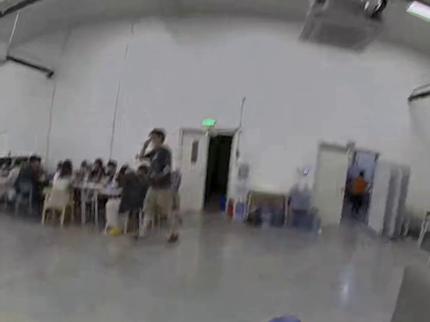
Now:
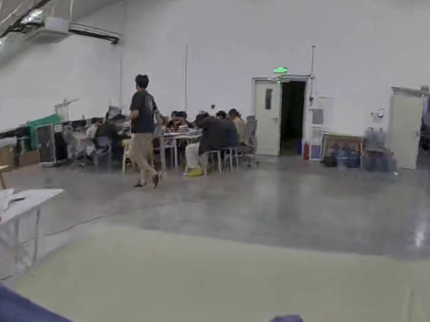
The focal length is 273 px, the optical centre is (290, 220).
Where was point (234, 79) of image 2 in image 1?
[162, 127]
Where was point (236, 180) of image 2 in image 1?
[156, 239]
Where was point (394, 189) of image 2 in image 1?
[318, 247]
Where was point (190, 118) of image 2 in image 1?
[113, 169]
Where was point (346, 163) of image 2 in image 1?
[270, 221]
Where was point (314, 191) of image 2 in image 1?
[237, 250]
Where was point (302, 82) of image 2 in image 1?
[230, 136]
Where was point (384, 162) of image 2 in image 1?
[309, 220]
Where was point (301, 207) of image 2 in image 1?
[223, 274]
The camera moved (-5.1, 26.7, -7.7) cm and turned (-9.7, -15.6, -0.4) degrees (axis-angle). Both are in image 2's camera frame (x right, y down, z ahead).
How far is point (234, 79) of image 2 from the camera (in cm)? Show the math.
In image 1: (162, 127)
Lens distortion: too large to triangulate
Estimated depth ≈ 649.7 cm
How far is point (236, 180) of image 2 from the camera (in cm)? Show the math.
In image 1: (156, 239)
Lens distortion: too large to triangulate
Estimated depth ≈ 471.1 cm
